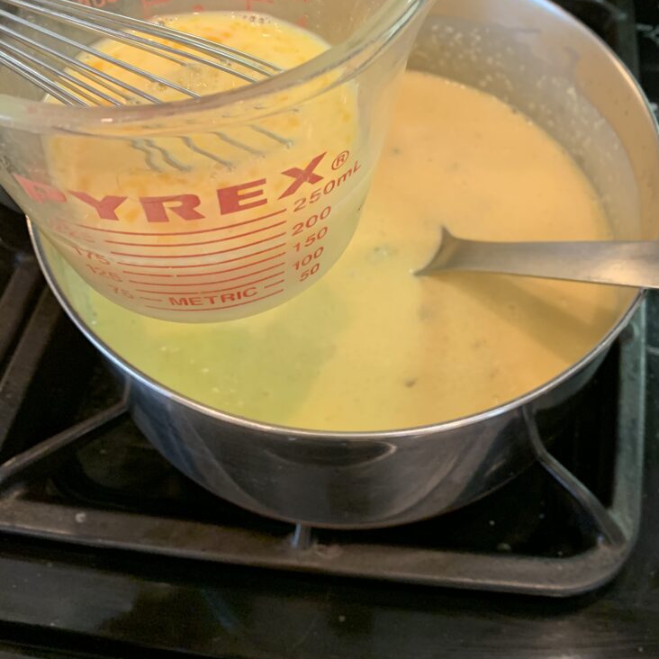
[request] Is the stainless steel saucepan at column 460, row 446 nearer than 6.2 inches to the camera or not? True or false?
[reply] false
[request] What's the range from the camera to the pot rim at column 442, row 425, in inches?
[reply] 13.7 inches
[request] Could you estimate how far the point at column 539, row 198 is from the camera, in inches?
[reply] 19.5 inches
[request] Give the depth of the point at column 284, row 617 relative to the camera. (Unit: inches)
[reply] 15.5 inches
[request] Tell me the distance from the viewpoint to the point at column 579, row 49. (Unit: inches)
[reply] 18.5 inches
[request] Tell me the distance between the point at column 284, row 617 and the stainless steel saucepan at column 460, row 446. (Unit: inches)
[reply] 3.2 inches
[request] From this vantage point, how far off is the point at column 298, row 330, in inches?
[reply] 17.2 inches
